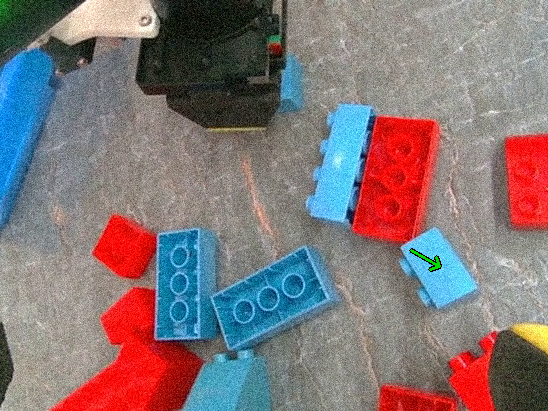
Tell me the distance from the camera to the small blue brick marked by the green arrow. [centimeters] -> Close to 22.2 centimetres.
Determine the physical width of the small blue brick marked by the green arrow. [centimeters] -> Approximately 2.1 centimetres.
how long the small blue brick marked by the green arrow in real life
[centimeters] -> Probably 3.2 centimetres.
